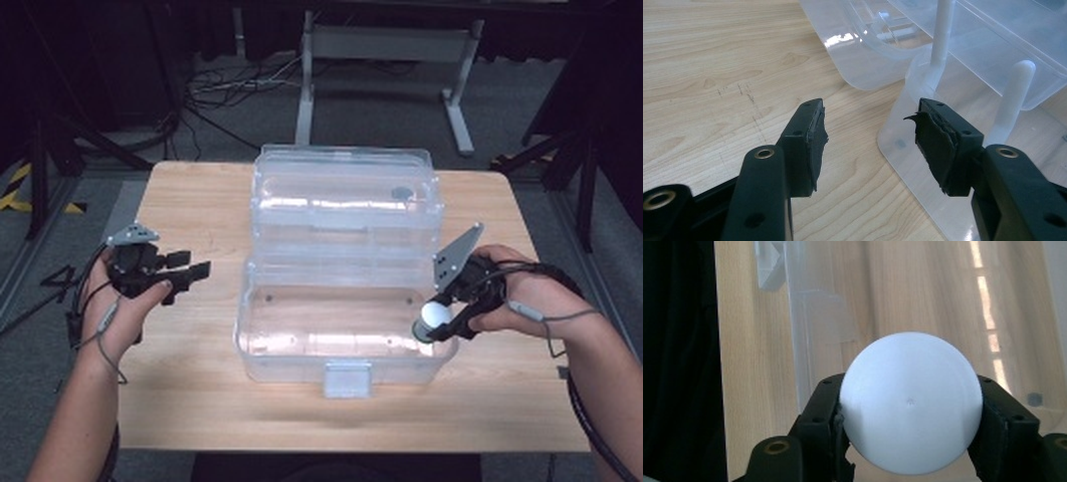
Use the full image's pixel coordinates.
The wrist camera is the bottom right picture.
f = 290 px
Q: From the camera's viewpoint, is the spot at pixel <763, 260> closer in than the spot at pixel <1020, 443>? Reply YES or NO.
A: NO
Q: Next, the distance between the white ball @ <911, 411> and the spot at pixel <653, 356>. No need to be exact. Don't use digits.
A: two hundred forty-nine millimetres
Q: The white ball @ <911, 411> — depth? No need to be exact. Don't use digits.
A: eighty-one millimetres
Q: Give me the direct distance from the spot at pixel <953, 410> to the spot at pixel <763, 260>. No need to be exact. Don't use digits.
A: one hundred fifty-nine millimetres
Q: How much farther from the camera is the spot at pixel <965, 329> than the spot at pixel <953, 410>? No need to be exact. Don't use digits.
A: one hundred forty-six millimetres
